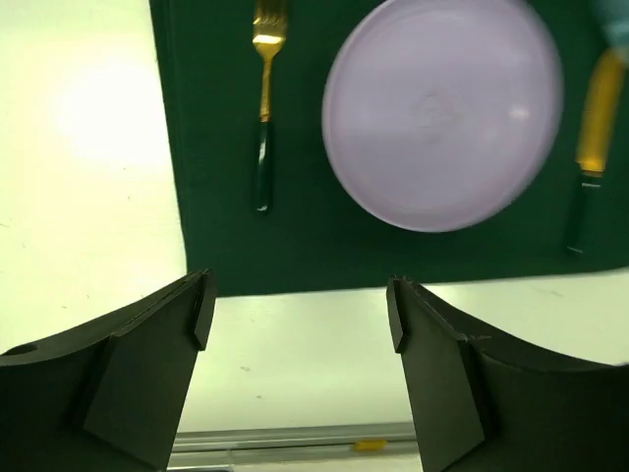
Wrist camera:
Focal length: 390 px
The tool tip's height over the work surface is 21.4 cm.
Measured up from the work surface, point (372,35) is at 1.7 cm.
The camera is 35.0 cm above the work surface.
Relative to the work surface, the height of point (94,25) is 0.0 cm.
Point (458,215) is 2.3 cm above the work surface.
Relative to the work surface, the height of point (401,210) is 1.9 cm.
